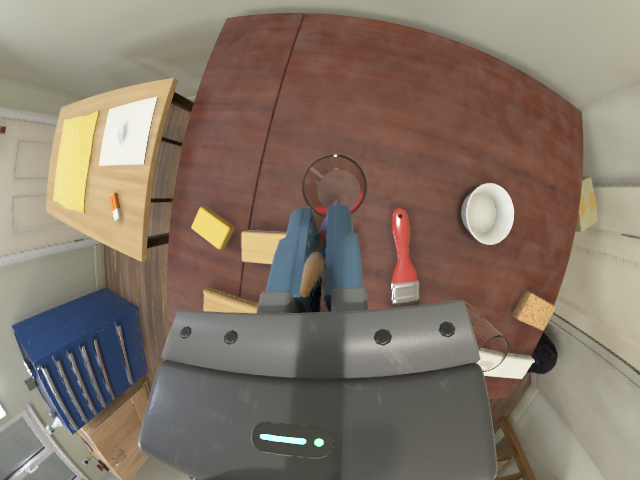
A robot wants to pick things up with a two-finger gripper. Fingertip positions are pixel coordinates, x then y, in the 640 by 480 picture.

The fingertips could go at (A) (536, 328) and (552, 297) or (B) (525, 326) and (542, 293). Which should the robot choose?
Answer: B

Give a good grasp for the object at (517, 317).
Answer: [[524, 325], [540, 292]]

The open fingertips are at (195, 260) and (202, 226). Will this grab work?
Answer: No

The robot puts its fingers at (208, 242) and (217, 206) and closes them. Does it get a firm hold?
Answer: Yes

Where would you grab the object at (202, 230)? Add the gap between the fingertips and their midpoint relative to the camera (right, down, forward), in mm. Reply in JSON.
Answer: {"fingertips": [[204, 241], [221, 207]], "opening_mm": 82, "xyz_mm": [-212, -30, 449]}

